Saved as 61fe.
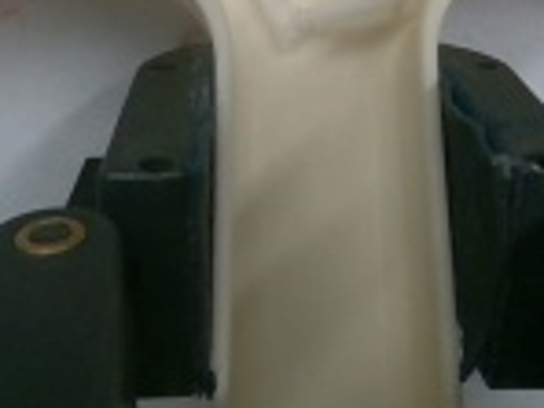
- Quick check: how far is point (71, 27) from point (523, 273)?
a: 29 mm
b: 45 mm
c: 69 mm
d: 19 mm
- c: 69 mm
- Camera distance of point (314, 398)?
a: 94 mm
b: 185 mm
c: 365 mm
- a: 94 mm
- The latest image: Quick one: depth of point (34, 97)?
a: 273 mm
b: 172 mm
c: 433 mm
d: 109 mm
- d: 109 mm
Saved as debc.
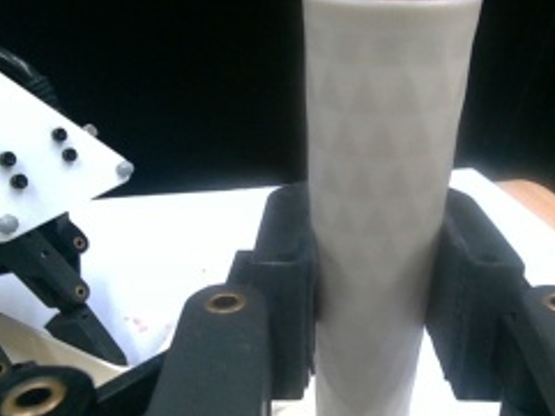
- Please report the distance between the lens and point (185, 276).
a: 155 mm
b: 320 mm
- b: 320 mm
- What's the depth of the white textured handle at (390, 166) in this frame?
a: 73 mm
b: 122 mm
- a: 73 mm
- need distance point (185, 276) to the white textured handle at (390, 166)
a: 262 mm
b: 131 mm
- a: 262 mm
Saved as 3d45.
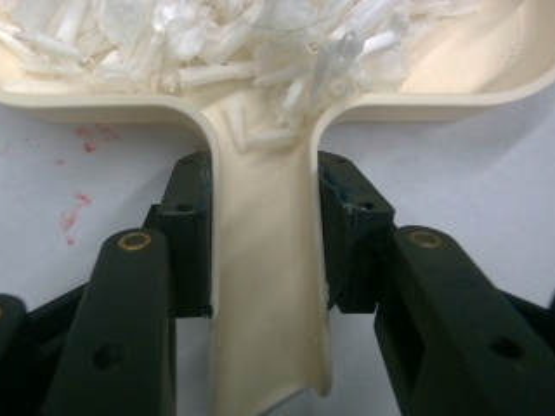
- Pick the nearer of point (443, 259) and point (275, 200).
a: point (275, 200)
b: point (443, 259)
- b: point (443, 259)
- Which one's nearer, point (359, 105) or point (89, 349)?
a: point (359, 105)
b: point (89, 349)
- b: point (89, 349)
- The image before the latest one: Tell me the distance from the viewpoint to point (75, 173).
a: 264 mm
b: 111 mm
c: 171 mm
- c: 171 mm
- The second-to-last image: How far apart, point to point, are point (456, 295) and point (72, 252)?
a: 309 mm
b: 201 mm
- b: 201 mm
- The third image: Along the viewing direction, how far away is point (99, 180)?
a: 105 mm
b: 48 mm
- a: 105 mm
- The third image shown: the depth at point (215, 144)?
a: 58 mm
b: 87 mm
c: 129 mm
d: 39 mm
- b: 87 mm
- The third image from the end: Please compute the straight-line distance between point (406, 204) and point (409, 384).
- 21 mm
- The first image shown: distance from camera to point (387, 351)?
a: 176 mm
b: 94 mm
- b: 94 mm
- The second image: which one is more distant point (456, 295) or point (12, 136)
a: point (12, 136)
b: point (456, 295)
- a: point (12, 136)
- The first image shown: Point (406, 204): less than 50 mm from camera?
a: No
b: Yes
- a: No
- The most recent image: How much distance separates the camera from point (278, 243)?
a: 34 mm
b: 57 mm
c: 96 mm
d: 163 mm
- c: 96 mm
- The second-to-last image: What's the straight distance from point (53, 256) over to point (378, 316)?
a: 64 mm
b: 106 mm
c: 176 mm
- c: 176 mm
